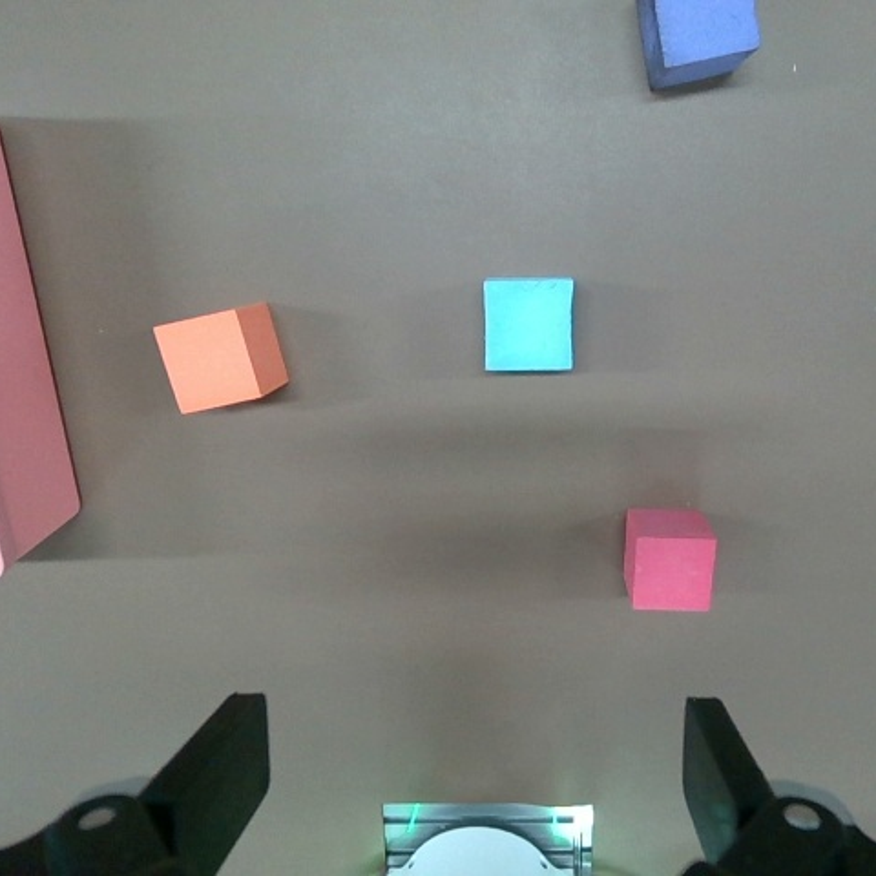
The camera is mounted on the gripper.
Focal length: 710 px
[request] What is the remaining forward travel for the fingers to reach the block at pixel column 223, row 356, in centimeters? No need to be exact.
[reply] 32 centimeters
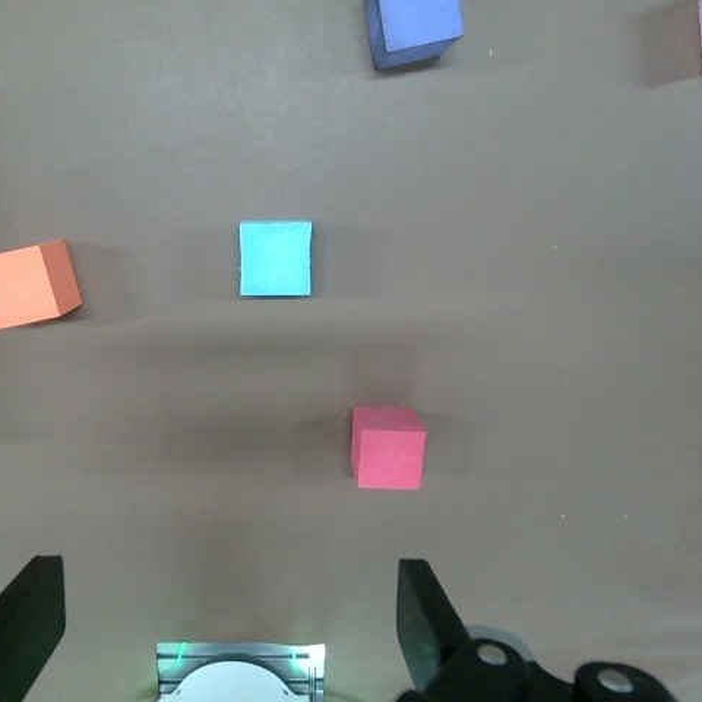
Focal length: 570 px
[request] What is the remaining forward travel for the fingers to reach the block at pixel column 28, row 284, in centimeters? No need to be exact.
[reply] 32 centimeters
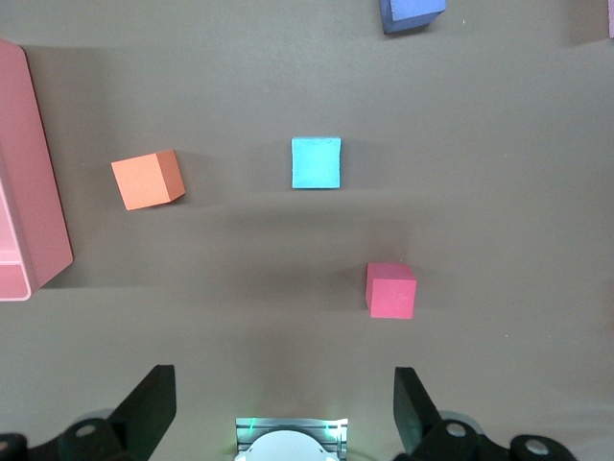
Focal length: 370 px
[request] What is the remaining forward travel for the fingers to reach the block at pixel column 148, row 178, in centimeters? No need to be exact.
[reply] 31 centimeters
